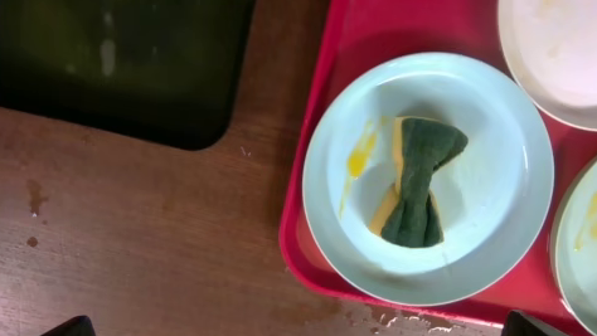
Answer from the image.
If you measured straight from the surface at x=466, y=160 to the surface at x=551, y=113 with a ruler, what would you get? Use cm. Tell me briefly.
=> Close to 6.8 centimeters.
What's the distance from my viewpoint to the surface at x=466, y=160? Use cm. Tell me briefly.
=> It's roughly 31.5 centimeters from the lens.
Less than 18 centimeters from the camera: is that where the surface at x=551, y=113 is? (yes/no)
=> no
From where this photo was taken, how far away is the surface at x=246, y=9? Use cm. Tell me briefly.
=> 30.1 centimeters or so.
